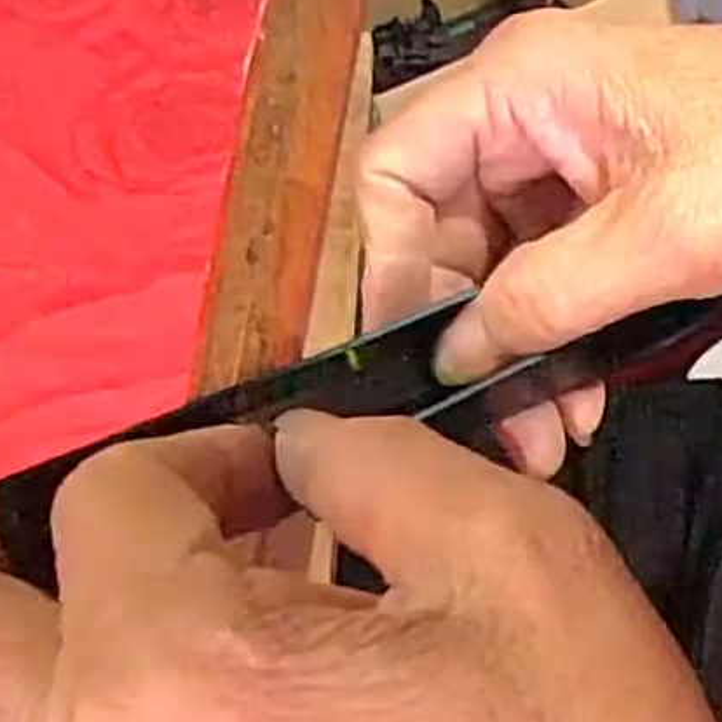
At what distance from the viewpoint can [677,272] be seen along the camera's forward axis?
0.664ft

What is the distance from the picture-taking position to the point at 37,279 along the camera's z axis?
39.5cm

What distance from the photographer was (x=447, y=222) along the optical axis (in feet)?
0.799

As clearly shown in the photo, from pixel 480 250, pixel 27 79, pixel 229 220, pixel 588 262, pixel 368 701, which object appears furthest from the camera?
pixel 27 79

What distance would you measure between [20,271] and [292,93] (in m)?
0.132

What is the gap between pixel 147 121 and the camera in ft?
1.450

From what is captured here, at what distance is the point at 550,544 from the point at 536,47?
0.115 m

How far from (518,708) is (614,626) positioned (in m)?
0.018

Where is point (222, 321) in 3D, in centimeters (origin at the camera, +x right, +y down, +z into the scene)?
(-4.8, -1.4, 38.1)

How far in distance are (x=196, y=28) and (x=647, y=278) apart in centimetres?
32.7

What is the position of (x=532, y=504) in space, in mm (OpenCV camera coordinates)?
(25, 21, 151)

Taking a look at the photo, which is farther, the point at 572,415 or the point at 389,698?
the point at 572,415

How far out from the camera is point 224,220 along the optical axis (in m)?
0.407

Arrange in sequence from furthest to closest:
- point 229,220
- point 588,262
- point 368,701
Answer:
1. point 229,220
2. point 588,262
3. point 368,701

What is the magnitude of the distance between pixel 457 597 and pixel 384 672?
18 mm

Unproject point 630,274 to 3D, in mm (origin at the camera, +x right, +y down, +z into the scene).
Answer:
(53, -17, 204)

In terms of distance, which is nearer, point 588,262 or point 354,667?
point 354,667

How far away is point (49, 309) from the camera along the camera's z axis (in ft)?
1.266

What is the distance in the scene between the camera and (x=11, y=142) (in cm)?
44.3

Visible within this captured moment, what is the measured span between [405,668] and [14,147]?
0.366 meters

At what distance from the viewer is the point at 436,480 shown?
0.521ft

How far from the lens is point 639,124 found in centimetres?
20.8
